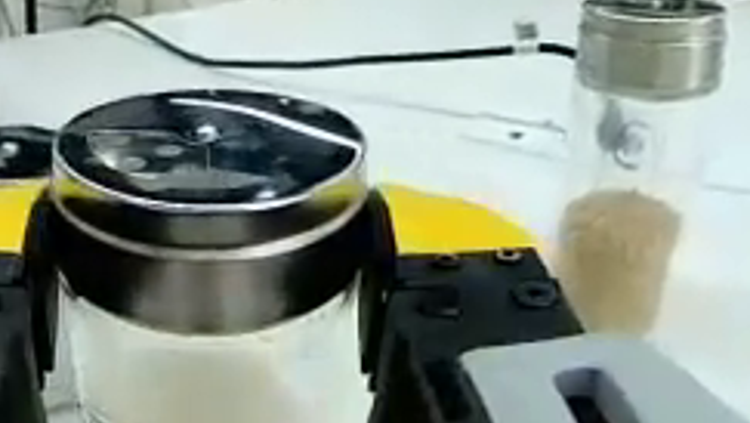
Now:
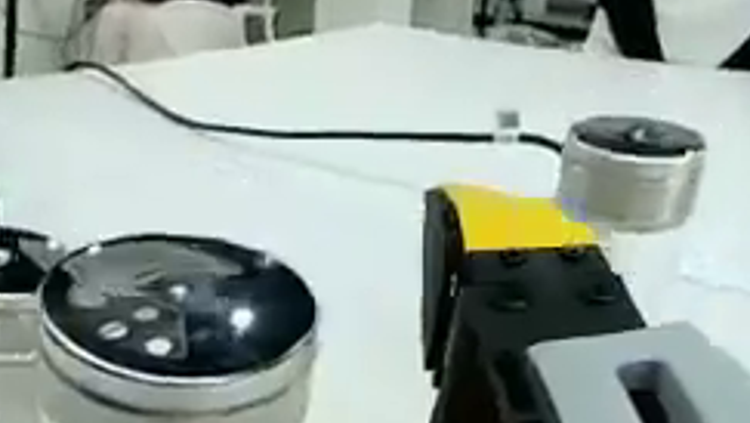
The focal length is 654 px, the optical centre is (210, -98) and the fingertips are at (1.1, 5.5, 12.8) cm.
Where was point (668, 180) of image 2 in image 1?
[691, 41]
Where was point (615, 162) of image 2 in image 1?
[636, 24]
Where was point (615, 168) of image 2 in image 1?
[636, 30]
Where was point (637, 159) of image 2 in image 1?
[657, 19]
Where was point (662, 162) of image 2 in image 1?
[684, 22]
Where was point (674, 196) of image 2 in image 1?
[699, 59]
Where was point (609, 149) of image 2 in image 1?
[629, 12]
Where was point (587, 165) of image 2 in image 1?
[609, 32]
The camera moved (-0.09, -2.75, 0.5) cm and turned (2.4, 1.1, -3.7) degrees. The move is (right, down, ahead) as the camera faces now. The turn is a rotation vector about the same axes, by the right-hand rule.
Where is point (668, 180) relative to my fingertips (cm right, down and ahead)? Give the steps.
In image 1: (691, 41)
Lens distortion: too large to triangulate
Depth by eye ≈ 15.2 cm
Right of the camera ≈ 14.2 cm
Down from the camera ≈ 8.6 cm
From the fingertips = (right, down, depth) − fingertips = (14.2, 8.6, 15.2) − (1.1, 5.5, 12.8) = (13.1, 3.1, 2.4) cm
If I closed now, would that point be between the fingertips? no
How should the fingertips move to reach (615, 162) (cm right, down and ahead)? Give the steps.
In image 1: (636, 24)
Lens distortion: too large to triangulate
Depth by eye ≈ 16.2 cm
Right of the camera ≈ 12.5 cm
Down from the camera ≈ 8.0 cm
From the fingertips = (right, down, depth) − fingertips = (12.5, 8.0, 16.2) − (1.1, 5.5, 12.8) = (11.4, 2.5, 3.4) cm
If I closed now, would that point be between the fingertips? no
